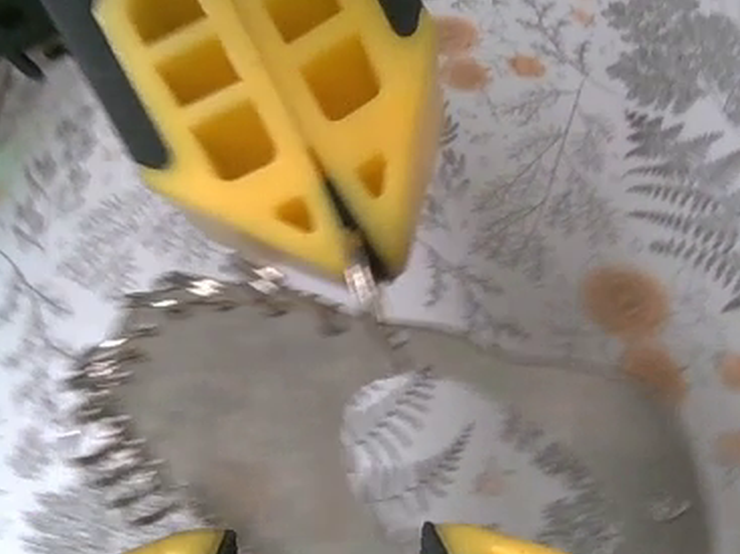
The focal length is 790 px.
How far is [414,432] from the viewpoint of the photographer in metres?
0.330

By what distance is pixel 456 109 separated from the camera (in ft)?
1.495

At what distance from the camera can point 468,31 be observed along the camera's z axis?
0.502m

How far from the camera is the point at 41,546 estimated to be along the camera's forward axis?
0.964 ft

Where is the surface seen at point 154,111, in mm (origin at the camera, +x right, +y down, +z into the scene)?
(-33, -25, 118)

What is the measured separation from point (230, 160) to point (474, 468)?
227mm

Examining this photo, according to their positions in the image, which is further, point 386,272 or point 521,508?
point 521,508

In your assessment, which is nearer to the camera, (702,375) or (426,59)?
(426,59)

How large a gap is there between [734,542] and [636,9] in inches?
13.85

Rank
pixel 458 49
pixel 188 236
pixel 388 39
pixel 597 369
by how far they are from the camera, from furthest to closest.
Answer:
pixel 458 49 → pixel 188 236 → pixel 597 369 → pixel 388 39

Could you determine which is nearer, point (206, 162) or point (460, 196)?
point (206, 162)

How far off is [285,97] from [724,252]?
335 mm

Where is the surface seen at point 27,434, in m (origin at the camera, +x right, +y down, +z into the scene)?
(-0.144, 0.066, 0.321)

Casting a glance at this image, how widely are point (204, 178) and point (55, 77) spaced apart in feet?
1.298

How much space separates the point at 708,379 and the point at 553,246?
93 millimetres

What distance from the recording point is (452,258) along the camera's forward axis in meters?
0.388

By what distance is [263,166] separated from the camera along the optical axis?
0.131 m

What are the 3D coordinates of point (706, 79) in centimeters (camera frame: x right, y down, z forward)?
(20.0, -11.8, 47.9)

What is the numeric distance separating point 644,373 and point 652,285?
51mm

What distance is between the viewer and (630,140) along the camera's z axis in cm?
44.4

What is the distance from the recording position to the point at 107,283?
14.60 inches

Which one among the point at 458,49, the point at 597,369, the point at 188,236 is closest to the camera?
the point at 597,369

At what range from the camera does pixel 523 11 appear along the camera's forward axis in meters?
0.517
